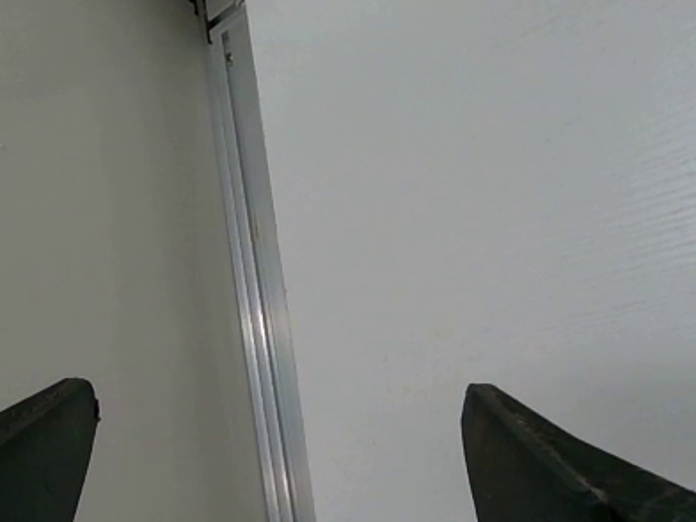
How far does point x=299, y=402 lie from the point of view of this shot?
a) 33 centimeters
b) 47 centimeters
b
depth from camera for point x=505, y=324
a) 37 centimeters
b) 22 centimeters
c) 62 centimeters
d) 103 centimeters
a
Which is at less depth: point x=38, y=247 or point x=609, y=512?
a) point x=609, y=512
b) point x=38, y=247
a
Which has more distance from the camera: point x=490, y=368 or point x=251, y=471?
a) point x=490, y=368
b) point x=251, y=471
b
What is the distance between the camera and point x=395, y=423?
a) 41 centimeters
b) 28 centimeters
a
